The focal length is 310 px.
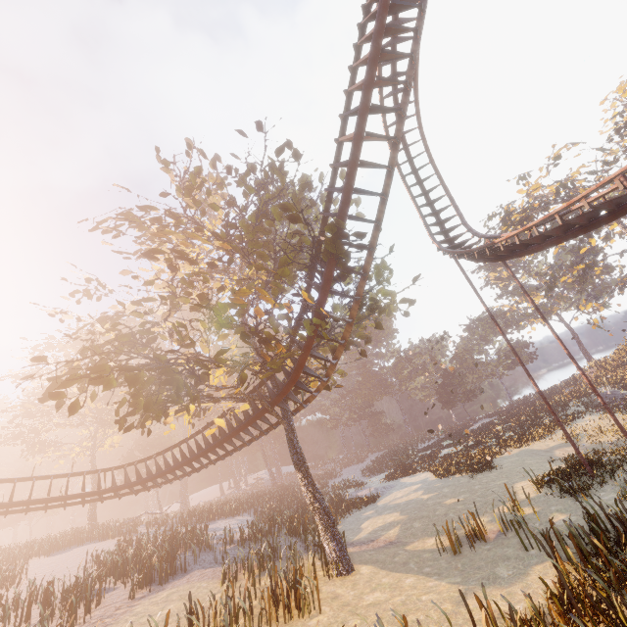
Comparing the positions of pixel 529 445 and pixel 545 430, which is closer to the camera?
pixel 529 445

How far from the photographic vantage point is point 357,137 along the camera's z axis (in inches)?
404

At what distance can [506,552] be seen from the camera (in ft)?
34.2

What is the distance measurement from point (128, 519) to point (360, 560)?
121 feet

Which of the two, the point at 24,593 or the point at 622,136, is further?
the point at 622,136

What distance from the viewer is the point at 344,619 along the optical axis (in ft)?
28.5

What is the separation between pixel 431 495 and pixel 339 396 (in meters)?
59.5

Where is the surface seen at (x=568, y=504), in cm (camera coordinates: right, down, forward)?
(965, 720, 1185)

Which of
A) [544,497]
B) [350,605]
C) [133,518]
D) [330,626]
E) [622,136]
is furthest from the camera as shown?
[622,136]

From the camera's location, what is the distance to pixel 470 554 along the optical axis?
36.4 feet

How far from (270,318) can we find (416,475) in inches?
969

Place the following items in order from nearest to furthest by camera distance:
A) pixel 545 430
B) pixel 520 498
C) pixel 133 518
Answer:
pixel 520 498, pixel 545 430, pixel 133 518

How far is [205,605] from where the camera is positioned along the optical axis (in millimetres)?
11086

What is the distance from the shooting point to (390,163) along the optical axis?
35.3 feet

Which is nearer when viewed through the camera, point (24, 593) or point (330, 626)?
point (330, 626)

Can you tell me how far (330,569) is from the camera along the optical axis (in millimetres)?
12742

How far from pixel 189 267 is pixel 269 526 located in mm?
17411

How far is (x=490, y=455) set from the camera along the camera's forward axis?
24484mm

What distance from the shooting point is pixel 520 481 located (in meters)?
16.4

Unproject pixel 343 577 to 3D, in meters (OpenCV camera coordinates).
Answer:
(1.11, 9.84, 11.68)

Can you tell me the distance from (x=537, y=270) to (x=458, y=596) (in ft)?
248

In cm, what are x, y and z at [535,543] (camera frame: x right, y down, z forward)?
(729, 755, 1030)

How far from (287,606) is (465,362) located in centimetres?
6862
